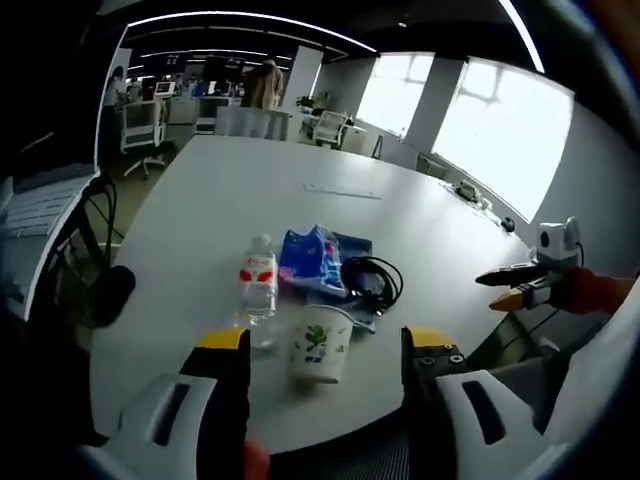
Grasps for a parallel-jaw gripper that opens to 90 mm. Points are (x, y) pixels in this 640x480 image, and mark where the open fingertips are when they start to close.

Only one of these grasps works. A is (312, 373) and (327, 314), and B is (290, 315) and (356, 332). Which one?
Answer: B

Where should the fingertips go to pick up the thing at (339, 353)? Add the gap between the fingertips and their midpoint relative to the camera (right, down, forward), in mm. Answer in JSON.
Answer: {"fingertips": [[282, 339], [353, 356]], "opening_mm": 85, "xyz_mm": [-9, 125, 215]}

